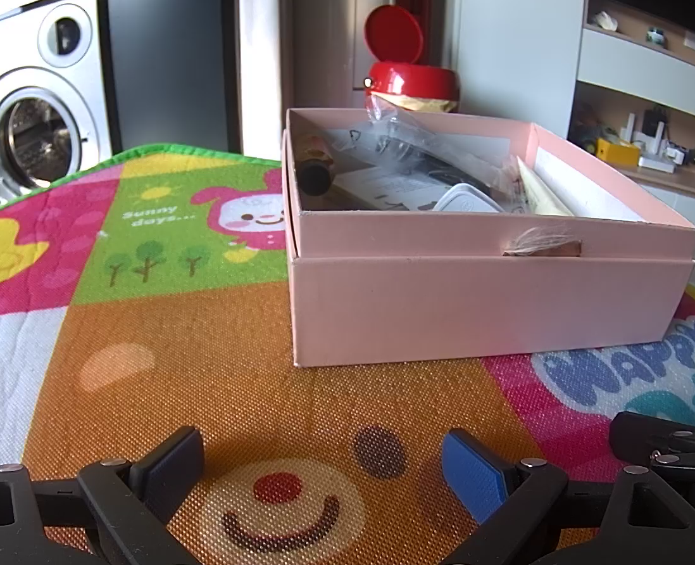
| depth to the spot at pixel [283, 472] | 0.149m. |
| the spot at pixel [16, 494] z distance from camera | 0.069m. |
| nearest to cam (the spot at pixel [170, 42]|the spot at pixel [385, 399]) | The spot at pixel [385, 399]. |
| the spot at pixel [442, 550] z distance from camera | 0.126m. |
| deeper of the spot at pixel [54, 383] and the spot at pixel [228, 157] | The spot at pixel [228, 157]. |
| 3D distance between the spot at pixel [442, 550] and the spot at pixel [170, 42] | 1.237m. |
